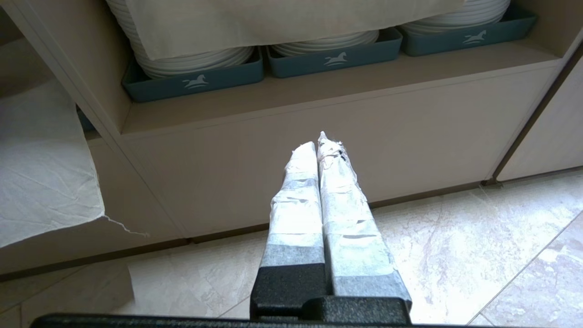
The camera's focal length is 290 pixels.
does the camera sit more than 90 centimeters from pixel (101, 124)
no

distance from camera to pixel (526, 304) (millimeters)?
610 millimeters

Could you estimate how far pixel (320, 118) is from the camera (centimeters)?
53.6 centimeters

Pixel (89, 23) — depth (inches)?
17.8 inches

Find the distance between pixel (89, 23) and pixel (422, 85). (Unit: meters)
0.554 meters

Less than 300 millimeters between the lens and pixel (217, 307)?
no

